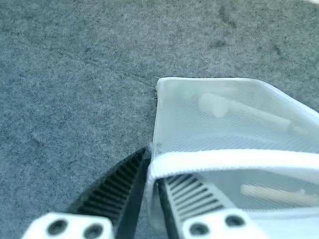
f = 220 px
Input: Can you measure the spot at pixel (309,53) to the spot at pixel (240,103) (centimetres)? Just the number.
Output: 10.9
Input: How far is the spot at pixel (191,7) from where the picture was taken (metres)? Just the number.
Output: 0.288
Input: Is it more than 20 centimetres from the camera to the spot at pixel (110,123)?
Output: yes
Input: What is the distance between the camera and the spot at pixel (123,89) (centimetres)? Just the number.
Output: 28.0
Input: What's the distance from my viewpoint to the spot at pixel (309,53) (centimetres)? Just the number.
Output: 27.1
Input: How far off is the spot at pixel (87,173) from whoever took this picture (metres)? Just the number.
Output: 0.270
